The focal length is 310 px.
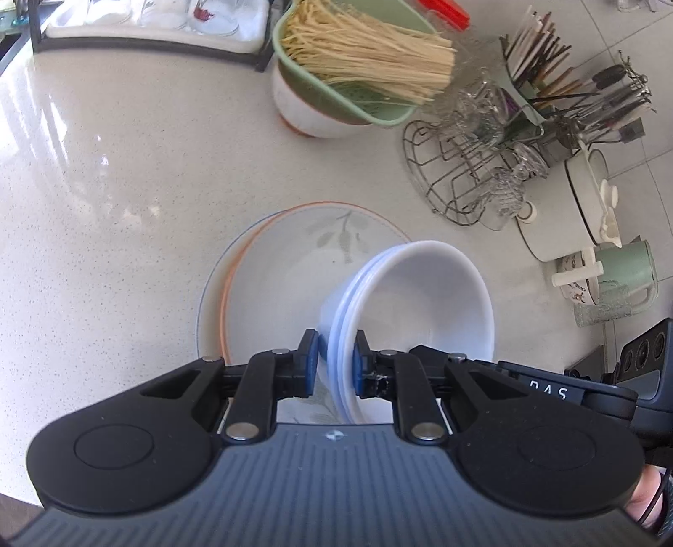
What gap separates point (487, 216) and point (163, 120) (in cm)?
45.8

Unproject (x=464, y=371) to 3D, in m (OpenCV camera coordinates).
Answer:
(0.040, 0.034, 0.089)

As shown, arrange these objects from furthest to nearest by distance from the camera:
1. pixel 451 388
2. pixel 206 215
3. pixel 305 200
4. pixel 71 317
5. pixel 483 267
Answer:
pixel 483 267 → pixel 305 200 → pixel 206 215 → pixel 71 317 → pixel 451 388

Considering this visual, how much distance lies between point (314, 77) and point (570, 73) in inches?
16.53

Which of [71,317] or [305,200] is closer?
[71,317]

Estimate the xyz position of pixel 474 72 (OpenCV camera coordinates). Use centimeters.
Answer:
(19.3, -26.8, 35.0)

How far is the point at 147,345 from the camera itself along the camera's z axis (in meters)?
0.185

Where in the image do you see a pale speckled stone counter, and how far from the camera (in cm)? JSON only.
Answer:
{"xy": [126, 168], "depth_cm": 20.4}

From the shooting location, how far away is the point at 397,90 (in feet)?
0.767

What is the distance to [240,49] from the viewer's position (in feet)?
0.897

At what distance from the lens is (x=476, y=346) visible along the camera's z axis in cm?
18.7

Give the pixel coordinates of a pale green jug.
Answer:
(627, 269)

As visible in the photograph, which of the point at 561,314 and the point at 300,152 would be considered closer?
the point at 300,152

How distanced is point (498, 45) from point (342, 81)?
1.126ft

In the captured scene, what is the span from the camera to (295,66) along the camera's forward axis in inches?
8.08

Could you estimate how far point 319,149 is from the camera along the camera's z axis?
311 mm

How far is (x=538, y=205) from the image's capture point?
47.0 cm

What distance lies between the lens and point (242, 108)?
27.6cm

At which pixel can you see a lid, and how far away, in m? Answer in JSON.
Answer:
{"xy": [585, 198], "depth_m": 0.391}

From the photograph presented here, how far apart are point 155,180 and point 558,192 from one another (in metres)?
0.573
